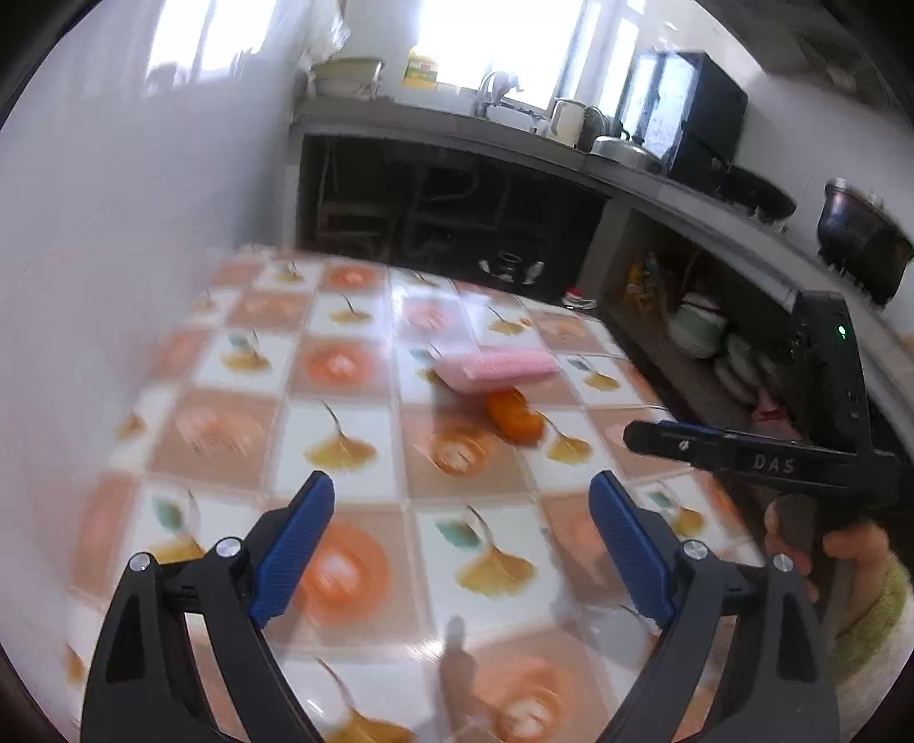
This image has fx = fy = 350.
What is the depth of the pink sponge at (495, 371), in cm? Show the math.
True size ≈ 3.0 cm
Edge pixels: (495, 352), (496, 390)
Size in the image = √((496 - 495)² + (390 - 352)²) = 38 px
Depth = focal length × true size / size in the image = 350 × 3.0 / 38 = 27.6 cm
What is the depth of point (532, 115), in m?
1.230
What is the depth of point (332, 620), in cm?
15.3
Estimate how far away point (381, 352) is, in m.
0.349
